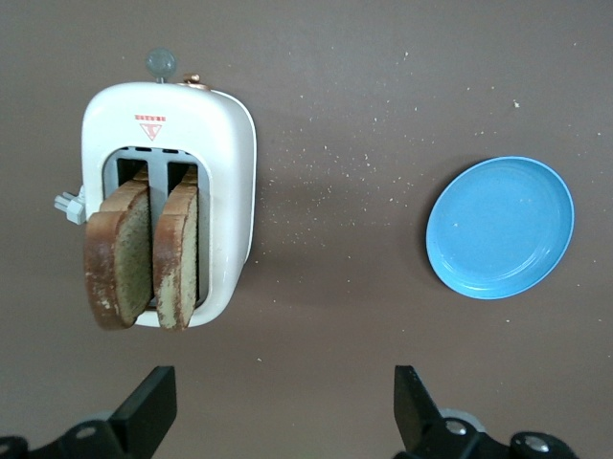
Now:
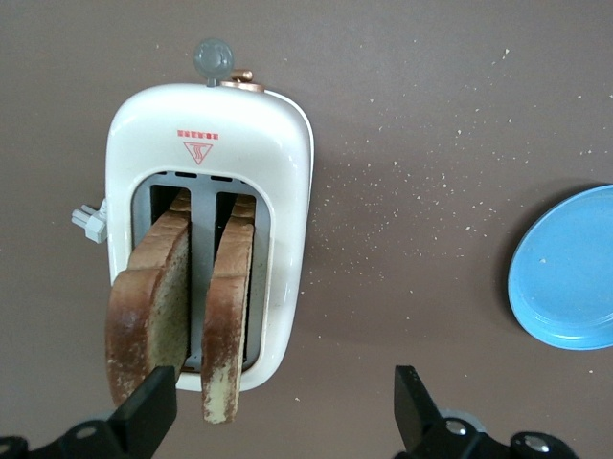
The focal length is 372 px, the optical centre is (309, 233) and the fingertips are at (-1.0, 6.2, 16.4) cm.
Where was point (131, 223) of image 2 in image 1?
[103, 188]
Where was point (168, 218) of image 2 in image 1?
[131, 183]
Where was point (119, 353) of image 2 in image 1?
[93, 267]
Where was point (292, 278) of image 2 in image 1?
[230, 228]
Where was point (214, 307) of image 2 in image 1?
[161, 232]
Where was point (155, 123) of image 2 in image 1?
[118, 110]
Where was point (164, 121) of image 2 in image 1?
[124, 109]
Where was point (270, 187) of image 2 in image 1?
[207, 156]
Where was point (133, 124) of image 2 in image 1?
[101, 111]
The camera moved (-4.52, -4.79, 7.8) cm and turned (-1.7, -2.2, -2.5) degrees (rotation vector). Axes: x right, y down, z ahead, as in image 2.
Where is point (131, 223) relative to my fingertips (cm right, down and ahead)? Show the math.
Match in image 1: (103, 188)
Lens distortion: small
With the camera's turn undone = (103, 188) rotated by (1.7, 2.2, 2.5) degrees = (123, 169)
Parallax in y = 169 - 223 = -54 px
Pixels from centre = 169 - 233 = -64 px
Depth = (focal length · move down - pixels from centre · move ahead) / parallax = (372 · (-4.79) - (-64) · 7.8) / (-54) = (-1781.88 - (-499.2)) / (-54) = -1282.68 / (-54) = 23.8 cm
Right of the camera = (x - centre x) · depth / focal length = (131 - 309) · 23.8 / 372 = -11.4 cm
Down from the camera = (y - centre y) · depth / focal length = (223 - 233) · 23.8 / 372 = -0.6 cm
From the fingertips = (right, down, depth) - fingertips = (-11.4, -0.6, 23.8) - (-1.0, 6.2, 16.4) = (-10.4, -6.8, 7.4) cm
Between the fingers? no
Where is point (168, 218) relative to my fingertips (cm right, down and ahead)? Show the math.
Match in image 1: (131, 183)
Lens distortion: small
With the camera's turn undone = (131, 183) rotated by (1.7, 2.2, 2.5) degrees = (150, 165)
Parallax in y = 165 - 218 = -53 px
Pixels from centre = 165 - 233 = -68 px
Depth = (focal length · move down - pixels from centre · move ahead) / parallax = (372 · (-4.79) - (-68) · 7.8) / (-53) = (-1781.88 - (-530.4)) / (-53) = -1251.48 / (-53) = 23.6 cm
Right of the camera = (x - centre x) · depth / focal length = (168 - 309) · 23.6 / 372 = -8.9 cm
Down from the camera = (y - centre y) · depth / focal length = (218 - 233) · 23.6 / 372 = -1.0 cm
From the fingertips = (right, down, depth) - fingertips = (-8.9, -1.0, 23.6) - (-1.0, 6.2, 16.4) = (-7.9, -7.2, 7.2) cm
Between the fingers? no
